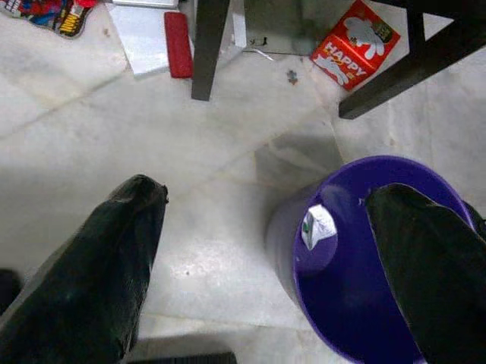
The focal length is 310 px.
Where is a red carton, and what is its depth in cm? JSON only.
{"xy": [360, 42], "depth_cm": 62.0}
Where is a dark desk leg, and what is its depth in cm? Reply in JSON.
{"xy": [463, 37], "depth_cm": 41.0}
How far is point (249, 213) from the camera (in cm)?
64.1
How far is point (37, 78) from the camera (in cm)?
57.8
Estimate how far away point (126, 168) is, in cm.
59.7
